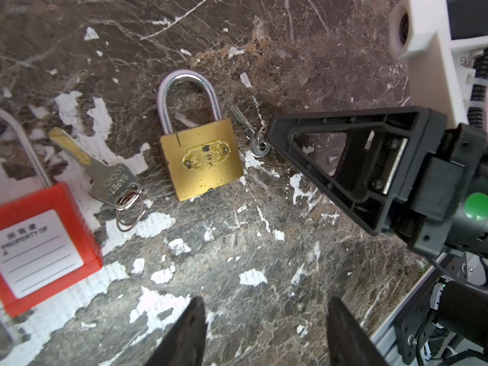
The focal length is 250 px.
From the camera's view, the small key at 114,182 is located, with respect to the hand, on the left.
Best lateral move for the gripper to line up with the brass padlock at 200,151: left.
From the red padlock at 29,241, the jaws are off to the right as seen in the photo.
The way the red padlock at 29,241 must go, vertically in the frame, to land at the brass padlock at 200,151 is up.
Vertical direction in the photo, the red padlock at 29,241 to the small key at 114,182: up.
